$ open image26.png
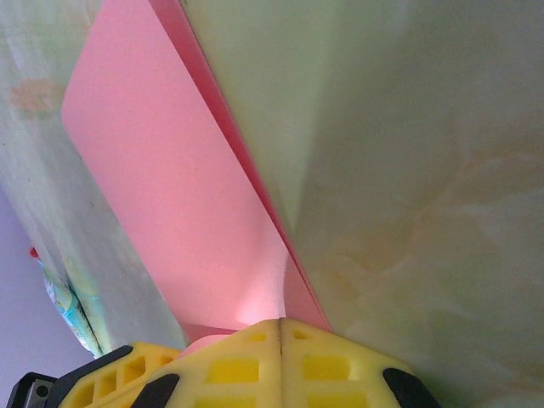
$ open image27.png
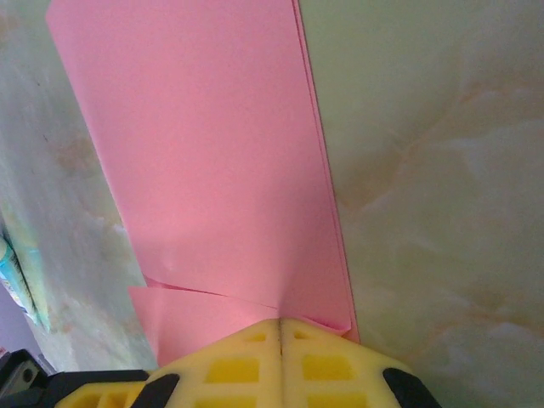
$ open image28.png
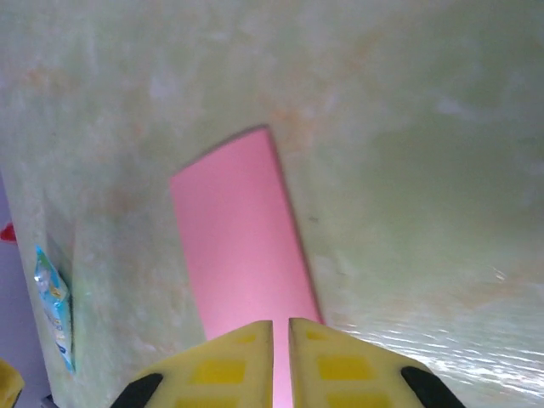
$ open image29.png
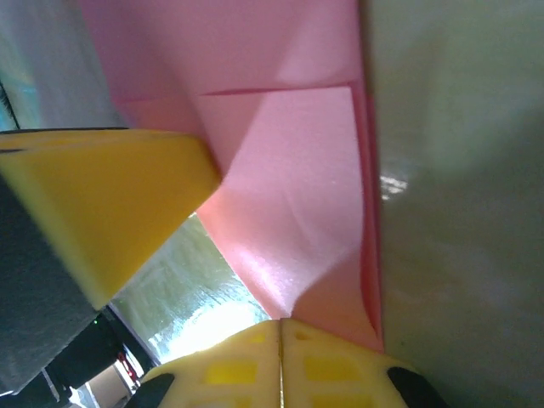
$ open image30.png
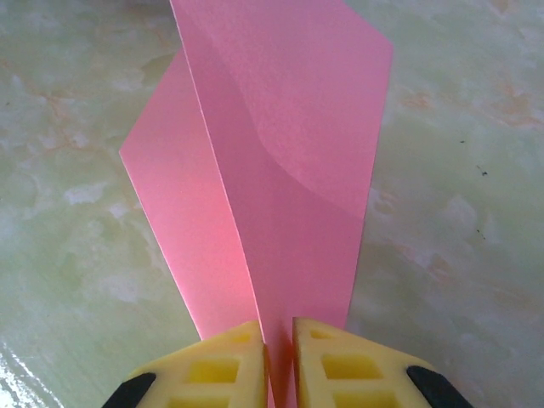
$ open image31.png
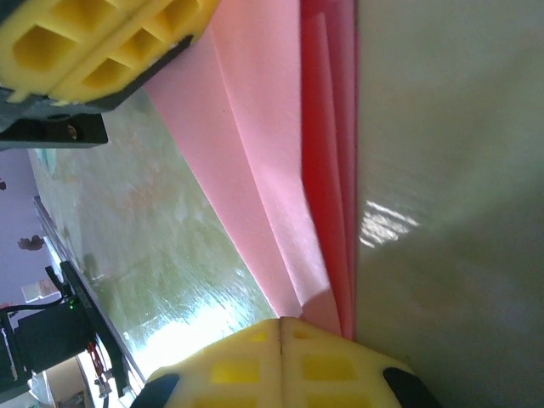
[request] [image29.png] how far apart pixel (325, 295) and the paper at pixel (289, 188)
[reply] 2.6 cm.
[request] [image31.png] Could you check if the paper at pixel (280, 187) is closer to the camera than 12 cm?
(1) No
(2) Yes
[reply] (2) Yes
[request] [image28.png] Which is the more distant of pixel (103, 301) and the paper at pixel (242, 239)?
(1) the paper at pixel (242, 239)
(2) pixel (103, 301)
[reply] (2) pixel (103, 301)
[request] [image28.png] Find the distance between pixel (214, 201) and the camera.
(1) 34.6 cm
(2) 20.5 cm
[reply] (2) 20.5 cm
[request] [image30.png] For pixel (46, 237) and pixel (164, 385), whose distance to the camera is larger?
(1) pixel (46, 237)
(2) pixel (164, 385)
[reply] (1) pixel (46, 237)
